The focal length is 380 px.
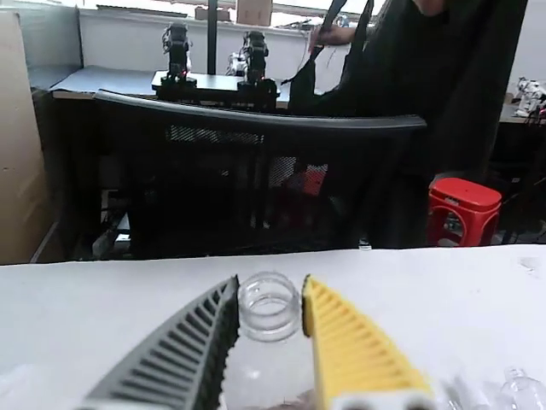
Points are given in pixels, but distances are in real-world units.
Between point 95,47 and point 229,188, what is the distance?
1.730 metres

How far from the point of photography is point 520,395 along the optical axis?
0.360 metres

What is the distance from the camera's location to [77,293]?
455mm

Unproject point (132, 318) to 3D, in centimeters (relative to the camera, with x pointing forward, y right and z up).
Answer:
(42.3, -15.4, -12.1)

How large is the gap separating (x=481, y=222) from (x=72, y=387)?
1.556 meters

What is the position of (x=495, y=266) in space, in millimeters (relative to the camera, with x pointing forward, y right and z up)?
(537, 308, -83)

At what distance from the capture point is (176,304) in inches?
17.36

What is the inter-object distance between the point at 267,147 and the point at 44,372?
0.428 meters

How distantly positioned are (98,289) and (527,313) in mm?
513

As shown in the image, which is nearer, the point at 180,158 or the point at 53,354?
the point at 53,354

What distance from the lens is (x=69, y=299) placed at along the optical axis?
0.445m

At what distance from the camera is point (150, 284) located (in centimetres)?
47.2

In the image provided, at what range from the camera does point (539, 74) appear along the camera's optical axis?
2.282 m

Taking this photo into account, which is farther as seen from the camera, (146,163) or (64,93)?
(64,93)

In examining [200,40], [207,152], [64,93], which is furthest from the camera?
[200,40]

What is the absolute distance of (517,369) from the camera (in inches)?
15.27

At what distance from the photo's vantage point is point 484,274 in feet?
1.716

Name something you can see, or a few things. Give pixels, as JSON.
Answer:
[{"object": "clear open-necked bottle", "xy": [270, 306]}]
